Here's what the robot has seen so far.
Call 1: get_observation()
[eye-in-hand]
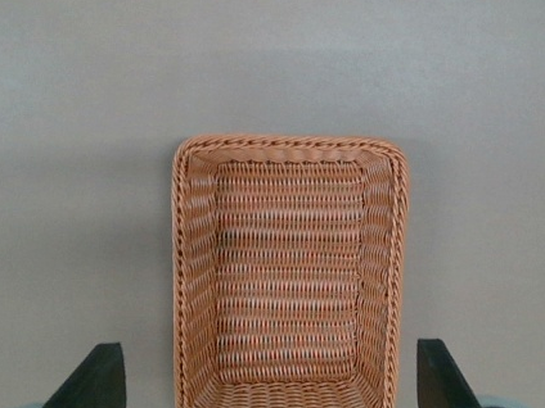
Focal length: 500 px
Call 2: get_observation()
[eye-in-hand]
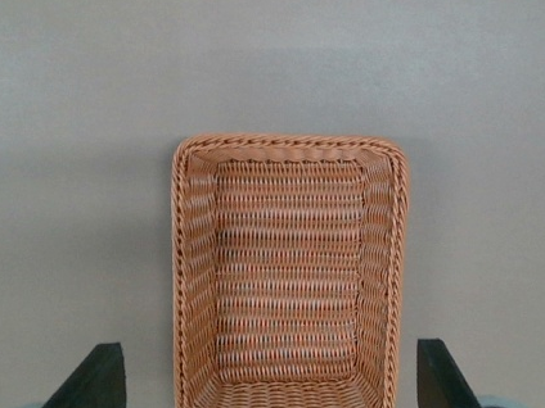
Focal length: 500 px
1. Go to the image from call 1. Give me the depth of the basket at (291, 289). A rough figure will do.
About 59 centimeters
